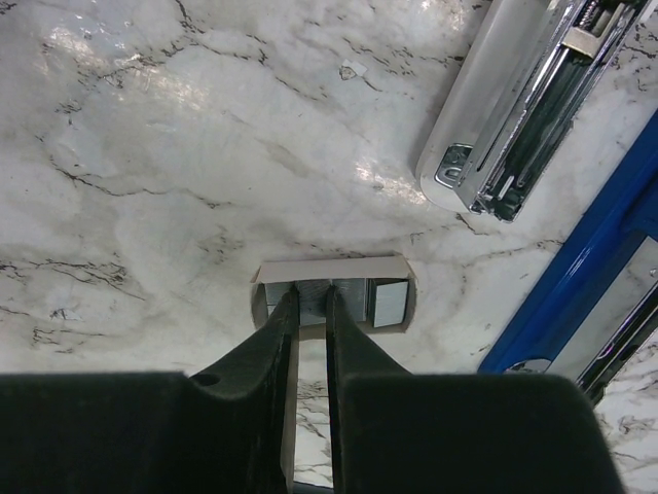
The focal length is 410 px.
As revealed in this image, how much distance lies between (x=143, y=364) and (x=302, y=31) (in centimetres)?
15.0

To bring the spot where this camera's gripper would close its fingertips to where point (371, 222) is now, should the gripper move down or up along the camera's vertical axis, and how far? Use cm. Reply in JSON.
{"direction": "up", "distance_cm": 2.9}

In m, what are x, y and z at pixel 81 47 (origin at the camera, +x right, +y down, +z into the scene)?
(-0.067, -0.054, 0.107)

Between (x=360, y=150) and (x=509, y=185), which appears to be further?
(x=360, y=150)

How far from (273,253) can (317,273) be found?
0.018 meters

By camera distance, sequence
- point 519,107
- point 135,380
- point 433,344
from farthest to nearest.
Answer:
point 433,344 → point 519,107 → point 135,380

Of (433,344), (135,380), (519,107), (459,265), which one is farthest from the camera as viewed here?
(433,344)

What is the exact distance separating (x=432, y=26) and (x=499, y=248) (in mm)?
85

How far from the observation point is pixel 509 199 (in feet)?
0.360

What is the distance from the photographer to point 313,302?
15.1cm

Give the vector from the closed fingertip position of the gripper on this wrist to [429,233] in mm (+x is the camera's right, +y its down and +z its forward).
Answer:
(42, -26, 1)

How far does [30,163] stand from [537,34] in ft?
0.489

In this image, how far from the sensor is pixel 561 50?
93 millimetres

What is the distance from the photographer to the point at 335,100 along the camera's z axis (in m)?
0.120

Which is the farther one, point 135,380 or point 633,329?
point 633,329

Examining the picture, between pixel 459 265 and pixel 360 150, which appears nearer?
pixel 360 150

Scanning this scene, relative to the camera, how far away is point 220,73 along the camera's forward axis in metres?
0.114

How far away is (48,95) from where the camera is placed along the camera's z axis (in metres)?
0.113

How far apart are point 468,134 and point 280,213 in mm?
66

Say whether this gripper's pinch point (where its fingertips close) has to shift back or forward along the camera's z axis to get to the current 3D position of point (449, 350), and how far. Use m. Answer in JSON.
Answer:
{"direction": "forward", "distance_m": 0.038}

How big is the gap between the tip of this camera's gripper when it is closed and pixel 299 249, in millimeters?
20

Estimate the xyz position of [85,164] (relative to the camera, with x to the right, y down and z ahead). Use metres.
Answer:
(-0.077, -0.027, 0.125)

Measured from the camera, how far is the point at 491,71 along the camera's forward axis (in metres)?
0.117

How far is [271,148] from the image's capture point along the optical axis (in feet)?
0.418

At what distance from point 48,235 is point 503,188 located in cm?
14.7

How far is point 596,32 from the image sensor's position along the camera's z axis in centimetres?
9.2

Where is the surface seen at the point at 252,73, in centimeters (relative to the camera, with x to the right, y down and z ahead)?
(-2.3, -5.0, 11.5)
